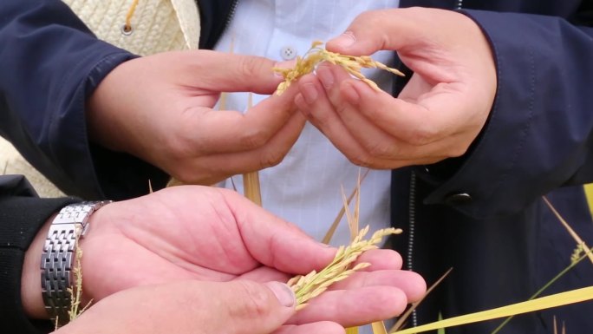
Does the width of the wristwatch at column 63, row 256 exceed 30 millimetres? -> nope
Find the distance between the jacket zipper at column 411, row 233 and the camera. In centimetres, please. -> ~66.2 centimetres
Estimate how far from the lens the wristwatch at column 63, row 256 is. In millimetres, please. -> ~552 millimetres
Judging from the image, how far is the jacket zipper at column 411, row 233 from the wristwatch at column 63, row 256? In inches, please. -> ~8.5 inches
